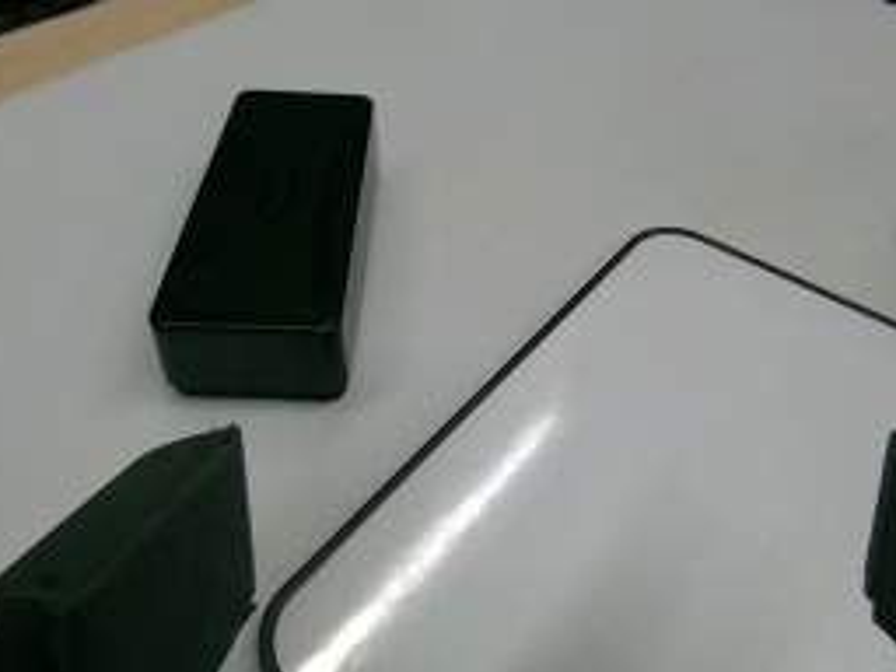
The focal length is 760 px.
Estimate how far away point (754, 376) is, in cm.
22.7
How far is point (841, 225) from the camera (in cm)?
28.9
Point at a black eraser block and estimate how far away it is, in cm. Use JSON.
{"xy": [260, 288], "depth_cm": 20.1}
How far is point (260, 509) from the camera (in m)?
0.188
